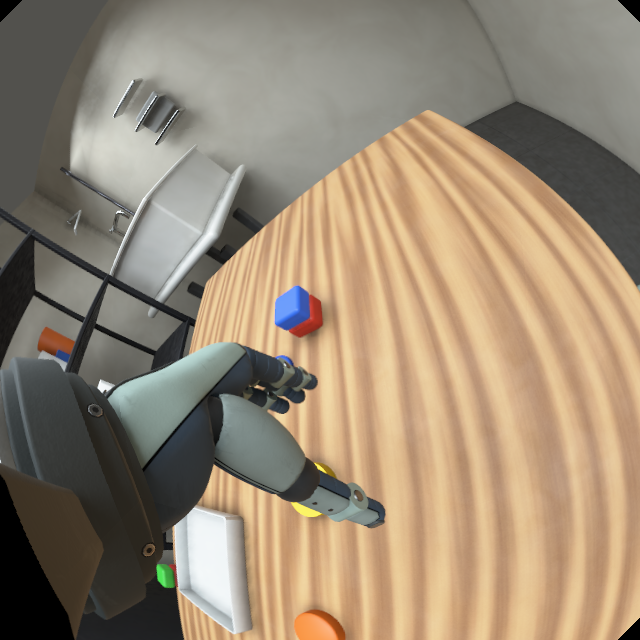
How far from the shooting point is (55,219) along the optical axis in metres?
1.47

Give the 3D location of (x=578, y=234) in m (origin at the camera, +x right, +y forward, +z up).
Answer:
(0.275, 0.173, 0.091)

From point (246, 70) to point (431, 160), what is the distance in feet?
5.40

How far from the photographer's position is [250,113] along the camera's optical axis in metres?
1.37

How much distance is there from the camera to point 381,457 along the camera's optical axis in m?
0.24

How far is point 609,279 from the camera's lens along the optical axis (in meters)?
0.14

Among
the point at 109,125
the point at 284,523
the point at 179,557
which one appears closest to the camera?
the point at 284,523

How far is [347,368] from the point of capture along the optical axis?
31.9 centimetres

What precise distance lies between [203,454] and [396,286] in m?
0.30

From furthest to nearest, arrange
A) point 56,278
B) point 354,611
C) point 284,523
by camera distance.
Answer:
point 56,278 → point 284,523 → point 354,611

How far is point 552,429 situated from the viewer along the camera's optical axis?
0.469ft

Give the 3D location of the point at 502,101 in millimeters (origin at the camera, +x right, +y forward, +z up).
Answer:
(1414, 1177, 1693)

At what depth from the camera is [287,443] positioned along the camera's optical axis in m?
0.08

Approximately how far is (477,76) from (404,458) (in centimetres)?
231.8

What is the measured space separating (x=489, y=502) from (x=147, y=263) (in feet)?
5.46

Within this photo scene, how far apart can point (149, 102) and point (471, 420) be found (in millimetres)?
2209

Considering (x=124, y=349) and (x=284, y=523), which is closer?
(x=284, y=523)

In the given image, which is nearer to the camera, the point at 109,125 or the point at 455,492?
the point at 455,492

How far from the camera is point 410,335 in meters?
0.28

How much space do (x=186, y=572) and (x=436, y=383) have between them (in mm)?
612

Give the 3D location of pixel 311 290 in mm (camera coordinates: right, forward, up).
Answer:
(-14, 437, 49)

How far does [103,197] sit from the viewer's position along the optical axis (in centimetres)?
157.0
